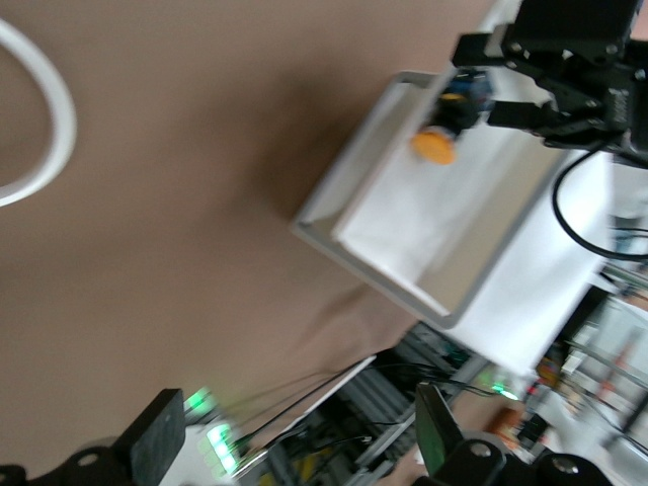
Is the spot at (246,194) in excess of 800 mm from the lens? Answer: no
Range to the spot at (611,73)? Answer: approximately 281 mm
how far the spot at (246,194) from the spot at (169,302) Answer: approximately 170 mm
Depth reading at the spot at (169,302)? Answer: approximately 504 mm
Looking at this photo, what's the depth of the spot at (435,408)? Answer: approximately 128 mm
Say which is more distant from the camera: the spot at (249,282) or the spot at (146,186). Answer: the spot at (249,282)
